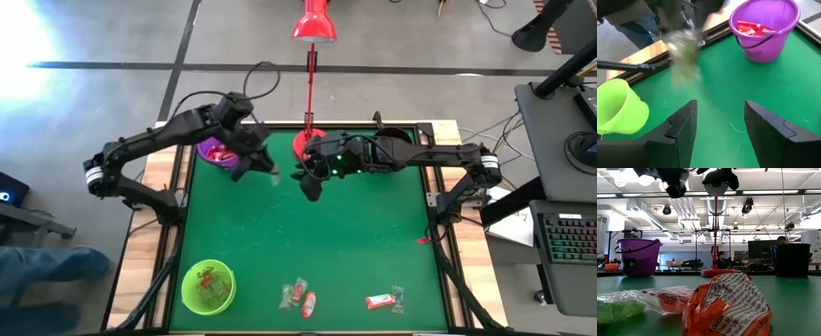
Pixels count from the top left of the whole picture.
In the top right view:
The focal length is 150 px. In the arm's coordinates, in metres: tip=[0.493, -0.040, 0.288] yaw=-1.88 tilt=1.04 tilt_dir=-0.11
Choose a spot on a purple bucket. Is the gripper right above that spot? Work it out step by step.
Purple bucket: pixel (763, 50)
Spot straight below the gripper: (756, 167)
Gap right in the picture ≈ 0.067 m
Gap up in the picture ≈ 0.246 m
Picture right, in the arm's axes = (cos(yaw), sin(yaw)) = (cos(-1.88), sin(-1.88)) = (-0.304, -0.953)
Picture up, in the arm's axes = (-sin(yaw), cos(yaw)) = (0.953, -0.304)
Move = gap right × picture right + gap up × picture up = 0.067 × (-0.304, -0.953) + 0.246 × (0.953, -0.304) = (0.214, -0.139) m
Target = tip + move = (0.493, -0.040) + (0.214, -0.139) = (0.707, -0.179) m
Distance to move = √(0.214² + (-0.139)²) = 0.255 m
Lined up (within 0.02 m)? 0.255 ≥ 0.02, so no
